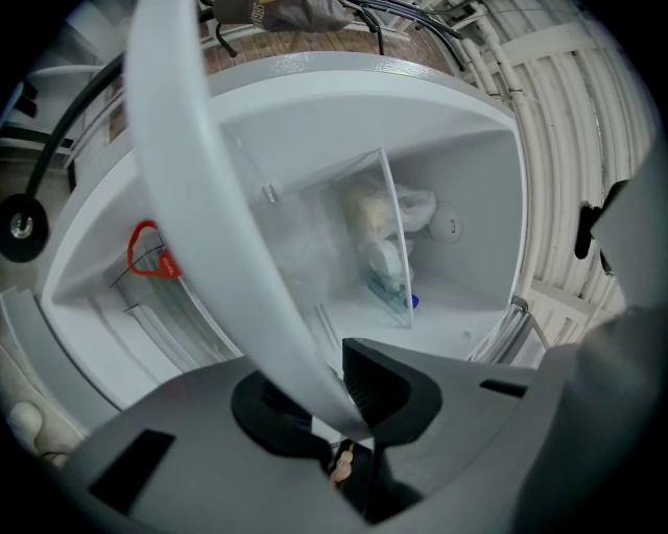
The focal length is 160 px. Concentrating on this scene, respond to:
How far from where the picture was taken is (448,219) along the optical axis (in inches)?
13.84

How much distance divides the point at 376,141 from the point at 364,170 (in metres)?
0.230

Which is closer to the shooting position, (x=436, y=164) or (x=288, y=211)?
(x=436, y=164)

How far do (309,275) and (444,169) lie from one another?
50.4cm

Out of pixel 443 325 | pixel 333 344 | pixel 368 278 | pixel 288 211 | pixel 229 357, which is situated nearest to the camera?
pixel 229 357

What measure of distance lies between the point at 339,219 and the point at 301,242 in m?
0.150

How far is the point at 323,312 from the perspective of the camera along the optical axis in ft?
1.783

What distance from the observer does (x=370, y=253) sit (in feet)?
1.472

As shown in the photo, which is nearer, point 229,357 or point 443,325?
point 229,357

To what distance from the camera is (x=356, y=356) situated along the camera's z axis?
0.273 ft

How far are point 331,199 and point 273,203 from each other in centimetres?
18.2

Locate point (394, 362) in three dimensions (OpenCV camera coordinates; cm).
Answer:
(2.9, 4.7, 6.7)

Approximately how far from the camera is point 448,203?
33.5cm

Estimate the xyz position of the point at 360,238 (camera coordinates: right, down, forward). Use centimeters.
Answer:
(8.2, -8.4, 46.9)

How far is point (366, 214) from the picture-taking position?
1.243ft

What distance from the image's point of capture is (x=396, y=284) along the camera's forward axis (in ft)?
1.336

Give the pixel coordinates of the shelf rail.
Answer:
[188,188]

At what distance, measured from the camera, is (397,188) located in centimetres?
37.1
